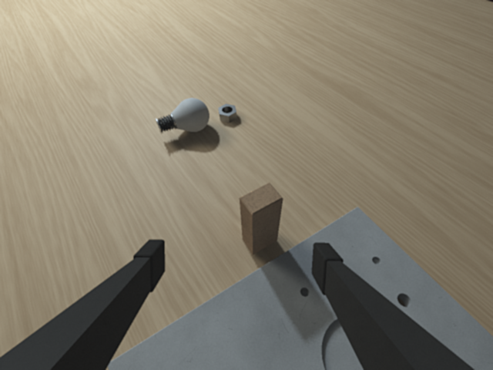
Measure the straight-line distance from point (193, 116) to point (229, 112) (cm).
5cm.

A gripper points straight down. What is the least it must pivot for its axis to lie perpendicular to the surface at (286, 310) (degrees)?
0°.

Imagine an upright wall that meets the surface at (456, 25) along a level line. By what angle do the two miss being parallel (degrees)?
90°.

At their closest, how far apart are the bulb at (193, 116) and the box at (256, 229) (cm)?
13cm.

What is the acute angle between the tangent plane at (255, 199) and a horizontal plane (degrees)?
0°.

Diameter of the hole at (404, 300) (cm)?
1cm.

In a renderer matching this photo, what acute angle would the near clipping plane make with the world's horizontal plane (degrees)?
37°.

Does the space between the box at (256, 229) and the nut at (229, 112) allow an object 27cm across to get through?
Nope.

